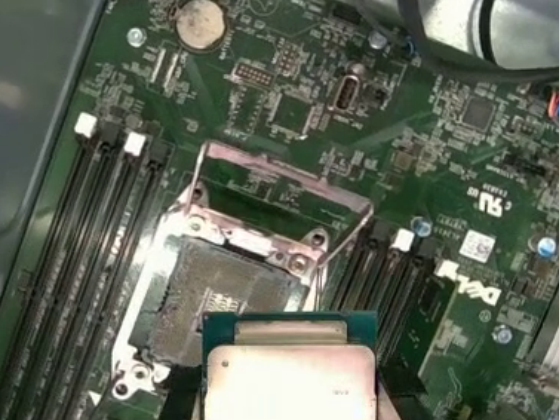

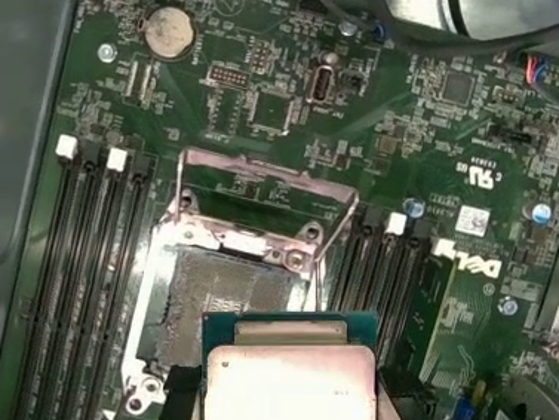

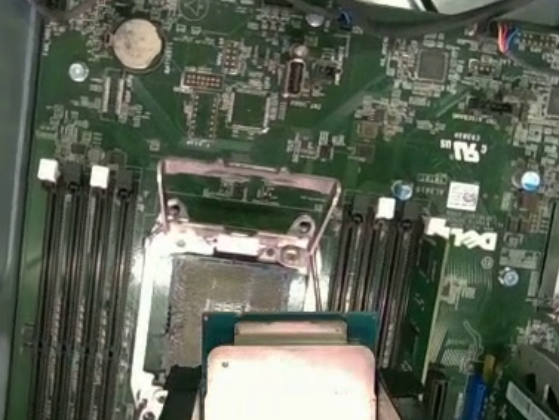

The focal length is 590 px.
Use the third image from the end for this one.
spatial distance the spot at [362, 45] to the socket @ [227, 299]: 12 centimetres.
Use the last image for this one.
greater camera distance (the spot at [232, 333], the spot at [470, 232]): The spot at [470, 232].
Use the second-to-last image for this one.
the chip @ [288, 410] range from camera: 15 centimetres.
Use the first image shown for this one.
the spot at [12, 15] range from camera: 16 centimetres.
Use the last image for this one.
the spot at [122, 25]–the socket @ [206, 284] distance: 11 centimetres.
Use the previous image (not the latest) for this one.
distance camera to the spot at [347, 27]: 24 centimetres.
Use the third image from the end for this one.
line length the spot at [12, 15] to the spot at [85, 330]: 15 centimetres.
